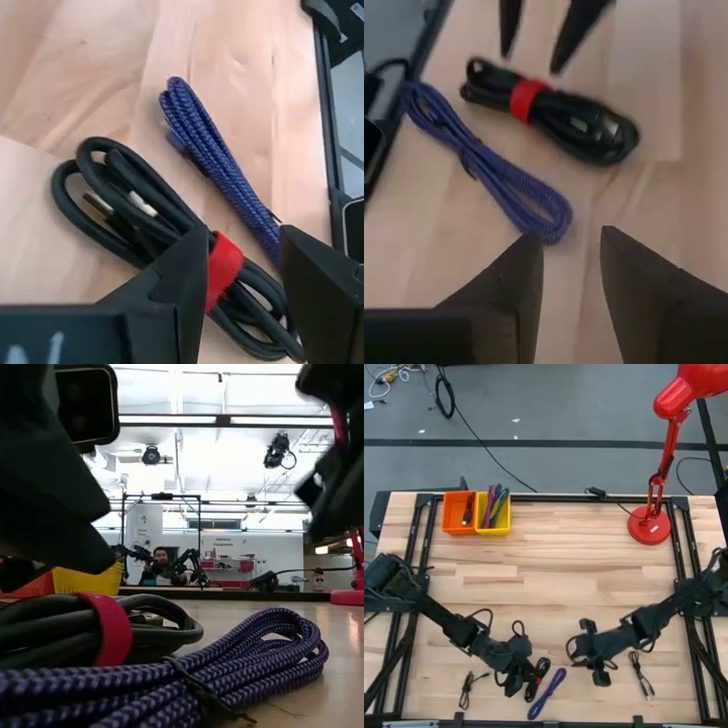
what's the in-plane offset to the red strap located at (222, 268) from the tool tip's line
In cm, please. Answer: About 0.8 cm left and 1.8 cm down.
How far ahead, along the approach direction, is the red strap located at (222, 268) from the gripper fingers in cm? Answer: 1.1 cm.
